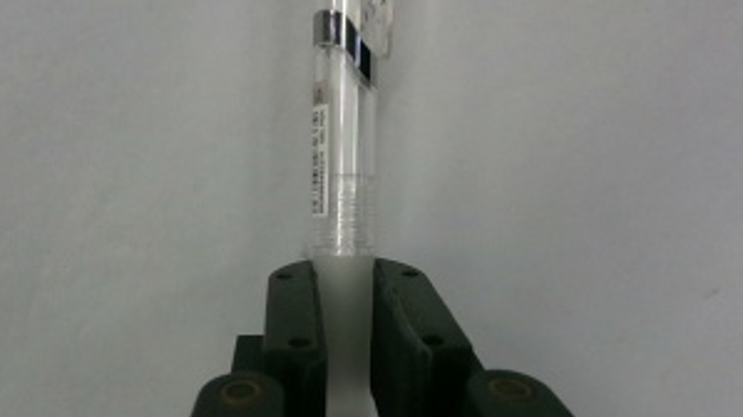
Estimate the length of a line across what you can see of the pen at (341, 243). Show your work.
True size ≈ 1.1 cm
Endpoints: (311, 243), (373, 244)
Size in the image = √((373 − 311)² + (244 − 243)²) = 62 px
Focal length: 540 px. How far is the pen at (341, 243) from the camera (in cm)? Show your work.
Depth = focal length × true size ÷ size in the image = 540 × 1.1 ÷ 62 = 9.6 cm
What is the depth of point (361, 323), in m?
0.093
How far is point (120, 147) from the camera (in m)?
0.119
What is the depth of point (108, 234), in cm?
12.1
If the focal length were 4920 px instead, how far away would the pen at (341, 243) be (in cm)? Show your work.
Depth = focal length × true size ÷ size in the image = 4920 × 1.1 ÷ 62 = 87.3 cm
